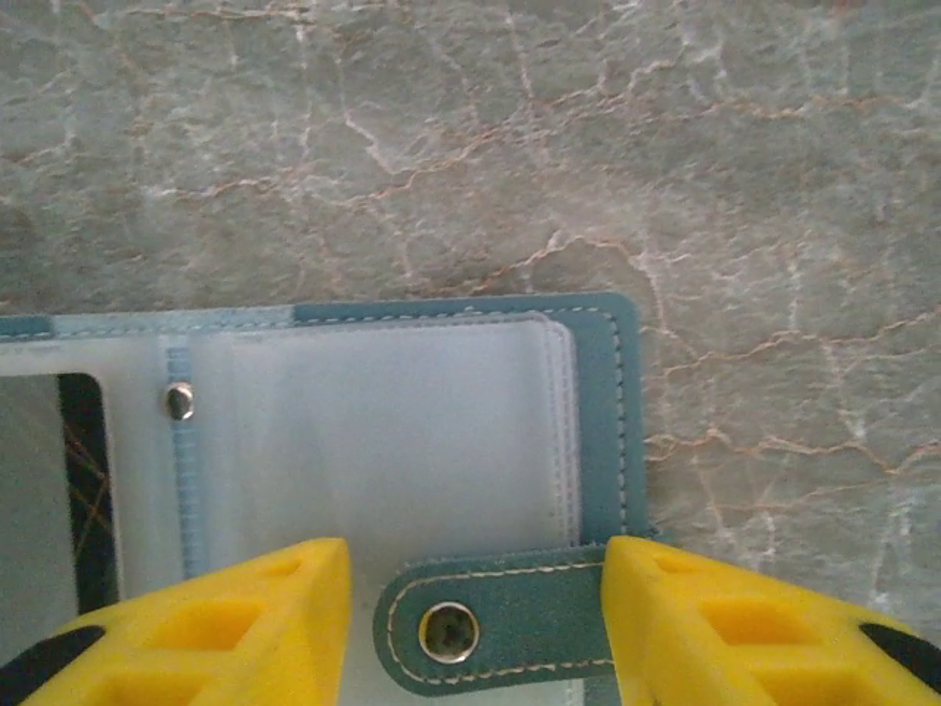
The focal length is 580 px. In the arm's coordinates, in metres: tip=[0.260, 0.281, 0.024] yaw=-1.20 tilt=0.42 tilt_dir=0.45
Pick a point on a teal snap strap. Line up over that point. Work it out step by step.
Teal snap strap: at (500, 625)
Spot straight below the gripper: (478, 564)
Gap right in the image ~ 0.004 m
Gap up in the image ~ -0.009 m
Image right, in the arm's axes = (cos(yaw), sin(yaw)) = (cos(-1.20), sin(-1.20)) = (0.362, -0.932)
Image up, in the arm's axes = (-sin(yaw), cos(yaw)) = (0.932, 0.362)
Move = gap right * image right + gap up * image up = 0.004 * (0.362, -0.932) + (-0.009) * (0.932, 0.362) = (-0.007, -0.007) m
Target = tip + move = (0.260, 0.281) + (-0.007, -0.007) = (0.253, 0.274) m
Length of the move = sqrt((-0.007)**2 + (-0.007)**2) = 0.010 m
Lined up before the move (within 0.02 m)? 0.010 < 0.02, so yes
